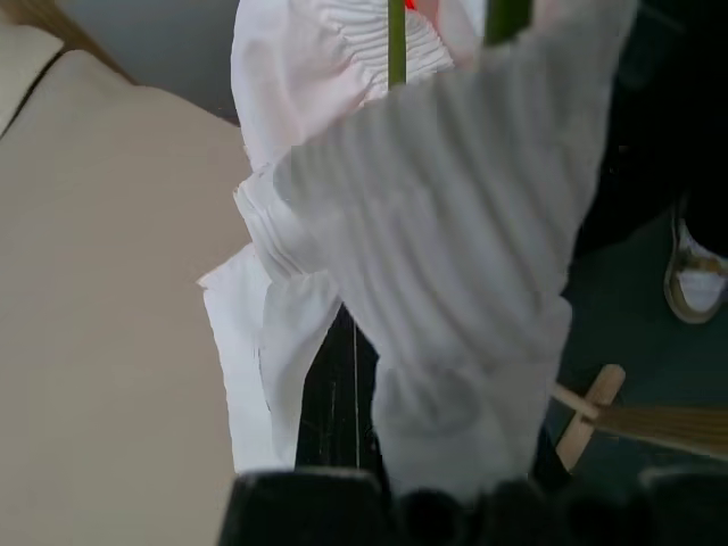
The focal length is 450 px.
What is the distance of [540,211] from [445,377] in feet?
0.101

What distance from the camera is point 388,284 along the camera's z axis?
0.253ft

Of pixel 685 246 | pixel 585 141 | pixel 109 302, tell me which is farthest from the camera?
pixel 685 246

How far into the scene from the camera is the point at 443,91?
0.067m

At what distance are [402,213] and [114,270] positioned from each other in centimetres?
38.2

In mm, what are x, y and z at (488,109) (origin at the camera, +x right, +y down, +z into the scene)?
(19, -24, 66)

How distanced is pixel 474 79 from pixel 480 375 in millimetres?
46

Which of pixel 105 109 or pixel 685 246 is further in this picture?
pixel 685 246

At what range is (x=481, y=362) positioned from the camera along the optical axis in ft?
0.243

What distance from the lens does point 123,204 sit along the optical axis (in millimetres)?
408

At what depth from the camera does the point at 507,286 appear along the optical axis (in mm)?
73

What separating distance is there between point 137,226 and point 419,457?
1.280 ft

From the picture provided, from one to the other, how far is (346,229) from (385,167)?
0.013 metres

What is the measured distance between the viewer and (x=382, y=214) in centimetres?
7.6

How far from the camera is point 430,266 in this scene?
7.4 cm

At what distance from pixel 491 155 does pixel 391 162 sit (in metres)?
0.016

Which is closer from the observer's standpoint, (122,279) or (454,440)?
(454,440)

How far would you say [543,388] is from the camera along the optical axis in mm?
76

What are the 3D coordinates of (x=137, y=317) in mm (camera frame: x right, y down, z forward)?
(-181, 37, 365)

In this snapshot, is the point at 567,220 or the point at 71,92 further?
the point at 71,92

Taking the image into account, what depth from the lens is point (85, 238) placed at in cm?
40.6

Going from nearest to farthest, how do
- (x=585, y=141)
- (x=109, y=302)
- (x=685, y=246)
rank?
(x=585, y=141), (x=109, y=302), (x=685, y=246)

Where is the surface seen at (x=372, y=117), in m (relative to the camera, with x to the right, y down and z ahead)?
(0.002, -0.025, 0.073)
